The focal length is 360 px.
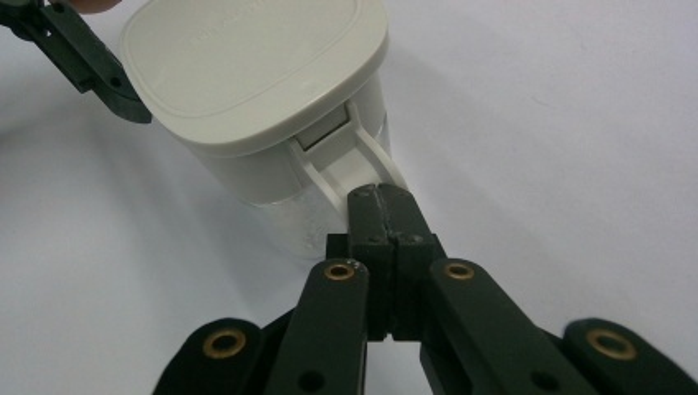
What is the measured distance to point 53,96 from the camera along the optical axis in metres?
0.305

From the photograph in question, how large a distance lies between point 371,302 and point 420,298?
1.1cm

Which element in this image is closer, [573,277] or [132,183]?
[573,277]

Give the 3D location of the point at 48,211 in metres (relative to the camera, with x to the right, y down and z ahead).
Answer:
(-0.204, 0.009, 0.242)

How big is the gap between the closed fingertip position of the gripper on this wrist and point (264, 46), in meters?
0.067

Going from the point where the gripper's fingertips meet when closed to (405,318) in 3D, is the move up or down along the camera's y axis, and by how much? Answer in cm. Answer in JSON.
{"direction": "down", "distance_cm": 1.9}

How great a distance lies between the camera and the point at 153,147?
25.1 centimetres

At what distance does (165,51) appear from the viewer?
0.395 feet

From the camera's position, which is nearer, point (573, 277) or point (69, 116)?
point (573, 277)

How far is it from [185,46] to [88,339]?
0.169 metres

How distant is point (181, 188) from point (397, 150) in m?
0.139

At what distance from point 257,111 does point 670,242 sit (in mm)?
186

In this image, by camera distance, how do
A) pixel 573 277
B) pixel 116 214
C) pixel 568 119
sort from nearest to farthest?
pixel 573 277, pixel 568 119, pixel 116 214

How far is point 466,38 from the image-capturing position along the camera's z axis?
0.803 ft

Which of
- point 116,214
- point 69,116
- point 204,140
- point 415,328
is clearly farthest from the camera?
point 69,116

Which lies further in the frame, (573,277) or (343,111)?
(573,277)

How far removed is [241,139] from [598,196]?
0.173 metres

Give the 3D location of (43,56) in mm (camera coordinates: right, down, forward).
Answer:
(-289, -135, 337)

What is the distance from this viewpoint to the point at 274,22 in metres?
0.119

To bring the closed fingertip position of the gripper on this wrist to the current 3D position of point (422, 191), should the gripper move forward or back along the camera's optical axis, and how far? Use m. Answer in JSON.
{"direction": "forward", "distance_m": 0.084}

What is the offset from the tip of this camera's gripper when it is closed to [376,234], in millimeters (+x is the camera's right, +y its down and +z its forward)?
(-2, 0, -28)

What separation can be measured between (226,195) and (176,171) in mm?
45

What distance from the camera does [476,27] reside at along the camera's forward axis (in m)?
0.248

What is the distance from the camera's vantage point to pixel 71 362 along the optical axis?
0.187 metres

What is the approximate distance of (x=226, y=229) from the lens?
207mm

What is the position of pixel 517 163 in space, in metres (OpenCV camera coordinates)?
(0.092, -0.019, 0.193)

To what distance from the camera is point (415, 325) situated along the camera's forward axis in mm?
81
